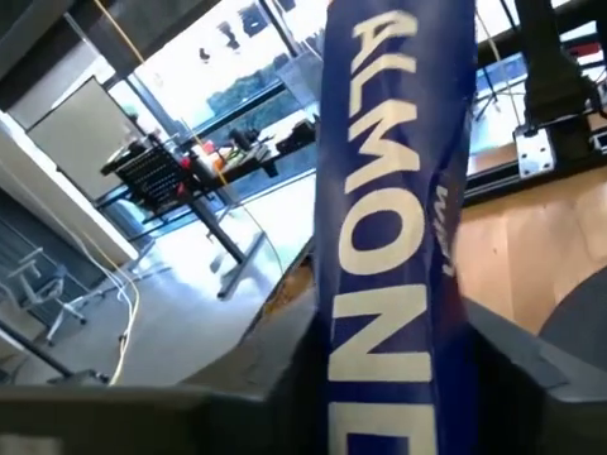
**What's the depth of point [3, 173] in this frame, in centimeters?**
414.4

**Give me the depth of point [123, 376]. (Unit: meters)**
2.902

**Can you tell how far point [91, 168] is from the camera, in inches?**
156.4

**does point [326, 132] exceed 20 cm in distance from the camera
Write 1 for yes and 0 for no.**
0

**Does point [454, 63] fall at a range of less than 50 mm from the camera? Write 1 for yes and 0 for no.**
0

